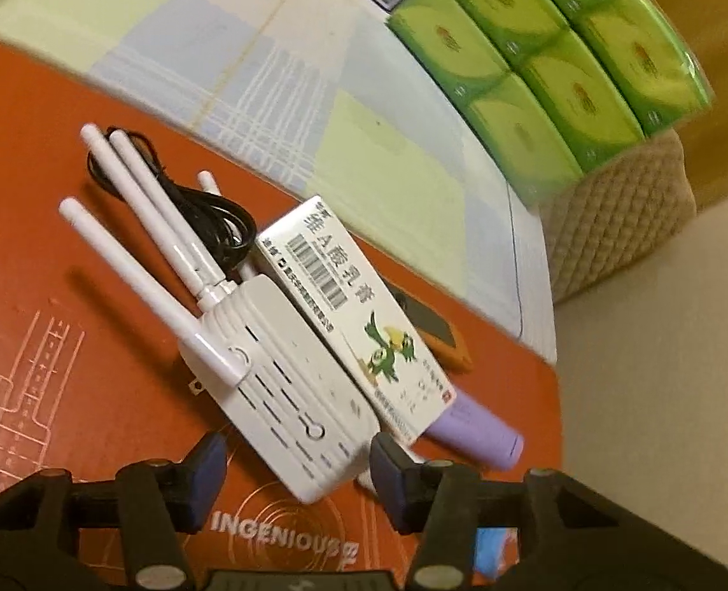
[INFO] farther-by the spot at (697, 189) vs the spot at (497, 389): 16.2 inches
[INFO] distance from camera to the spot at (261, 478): 7.7 inches
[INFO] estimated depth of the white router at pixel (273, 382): 6.3 inches
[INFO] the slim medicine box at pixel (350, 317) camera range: 8.7 inches
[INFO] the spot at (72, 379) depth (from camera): 6.2 inches
